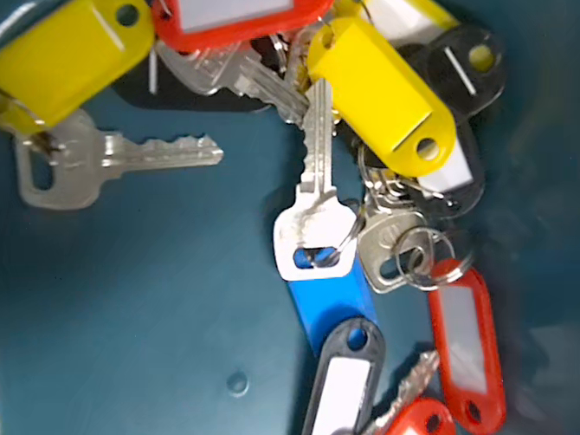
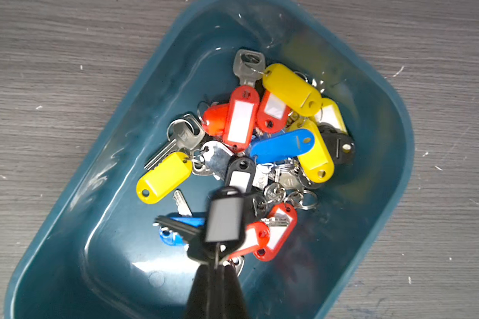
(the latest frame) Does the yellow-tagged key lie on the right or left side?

left

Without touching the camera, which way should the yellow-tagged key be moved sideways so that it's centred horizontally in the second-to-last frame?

left

